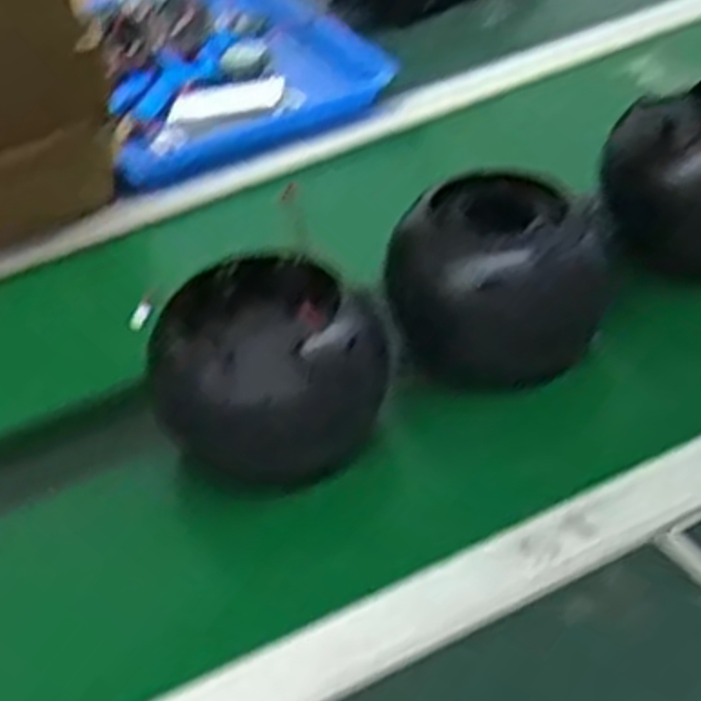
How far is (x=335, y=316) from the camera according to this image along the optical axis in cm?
62.6

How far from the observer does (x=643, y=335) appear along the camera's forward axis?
0.753 m

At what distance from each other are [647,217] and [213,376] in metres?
0.296

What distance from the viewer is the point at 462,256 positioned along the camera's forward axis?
0.671 meters

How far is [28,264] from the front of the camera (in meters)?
0.857

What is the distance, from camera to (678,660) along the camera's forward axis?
1.740 feet

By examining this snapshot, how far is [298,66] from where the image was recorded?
1047mm

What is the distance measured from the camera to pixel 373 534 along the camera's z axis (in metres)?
0.720

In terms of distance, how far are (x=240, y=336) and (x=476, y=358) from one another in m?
0.145

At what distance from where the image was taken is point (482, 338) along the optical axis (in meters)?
0.678

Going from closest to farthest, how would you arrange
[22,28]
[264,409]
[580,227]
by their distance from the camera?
[264,409]
[580,227]
[22,28]

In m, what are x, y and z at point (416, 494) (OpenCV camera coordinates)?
(0.040, 0.089, 0.715)

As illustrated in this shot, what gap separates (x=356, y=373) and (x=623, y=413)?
0.230 meters

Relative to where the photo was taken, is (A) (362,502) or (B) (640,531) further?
(A) (362,502)

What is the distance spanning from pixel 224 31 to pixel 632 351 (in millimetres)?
556

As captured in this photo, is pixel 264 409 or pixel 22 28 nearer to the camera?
pixel 264 409

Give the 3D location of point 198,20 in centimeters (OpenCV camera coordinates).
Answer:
(-13.8, -29.6, 108.1)

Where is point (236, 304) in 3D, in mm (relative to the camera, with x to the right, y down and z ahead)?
(-64, -25, 656)

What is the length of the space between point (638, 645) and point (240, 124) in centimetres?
58.5

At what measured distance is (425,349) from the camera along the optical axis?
696 millimetres

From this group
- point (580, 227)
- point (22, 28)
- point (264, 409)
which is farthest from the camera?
point (22, 28)

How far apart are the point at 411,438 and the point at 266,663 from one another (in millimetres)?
200
